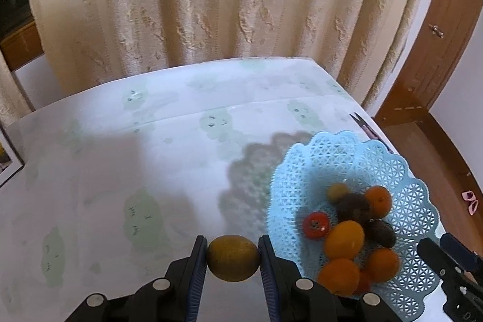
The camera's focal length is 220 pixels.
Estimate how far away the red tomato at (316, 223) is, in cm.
21.2
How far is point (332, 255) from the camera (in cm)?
18.6
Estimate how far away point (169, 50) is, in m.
0.54
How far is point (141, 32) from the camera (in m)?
0.46
